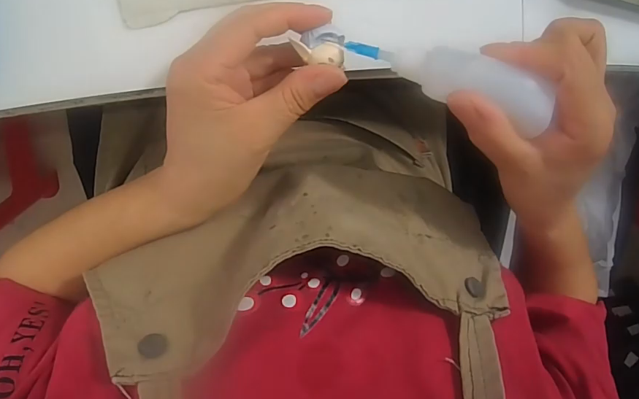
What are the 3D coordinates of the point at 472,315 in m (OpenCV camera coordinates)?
(0.085, 0.063, 0.230)

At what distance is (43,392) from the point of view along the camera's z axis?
6.78 inches

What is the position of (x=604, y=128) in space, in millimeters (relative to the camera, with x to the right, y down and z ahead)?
(140, -29, 182)

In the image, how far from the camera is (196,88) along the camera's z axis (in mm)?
202

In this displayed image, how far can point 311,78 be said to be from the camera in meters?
0.21

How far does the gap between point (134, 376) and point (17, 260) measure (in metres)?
0.17

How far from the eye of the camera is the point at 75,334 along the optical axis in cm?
21.0

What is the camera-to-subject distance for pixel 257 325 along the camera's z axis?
0.698 feet

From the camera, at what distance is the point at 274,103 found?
21.7cm

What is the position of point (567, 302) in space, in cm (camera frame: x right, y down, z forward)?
(20.0, 8.3, 30.8)

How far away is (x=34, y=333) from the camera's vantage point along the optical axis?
0.721 ft

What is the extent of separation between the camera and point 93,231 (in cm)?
25.8

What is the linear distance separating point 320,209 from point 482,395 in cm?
12.7

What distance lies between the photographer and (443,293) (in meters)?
0.23
